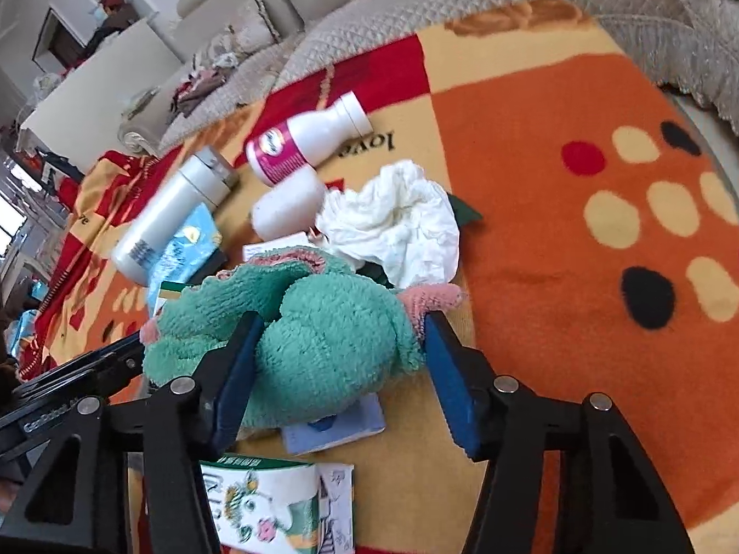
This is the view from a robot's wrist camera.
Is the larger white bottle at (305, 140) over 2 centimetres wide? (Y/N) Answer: Y
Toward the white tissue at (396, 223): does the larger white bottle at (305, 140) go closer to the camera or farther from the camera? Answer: closer
